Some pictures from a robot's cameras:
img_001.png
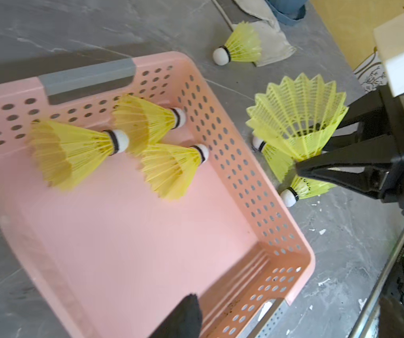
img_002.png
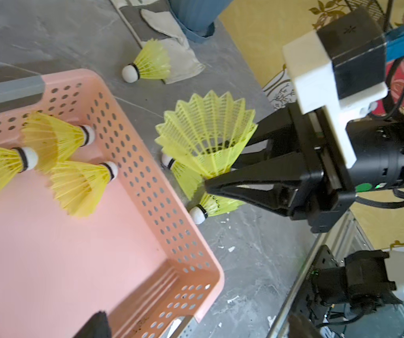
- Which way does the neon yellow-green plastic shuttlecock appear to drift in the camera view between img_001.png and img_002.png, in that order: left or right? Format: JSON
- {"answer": "left"}
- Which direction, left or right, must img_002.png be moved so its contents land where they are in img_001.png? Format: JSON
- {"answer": "right"}
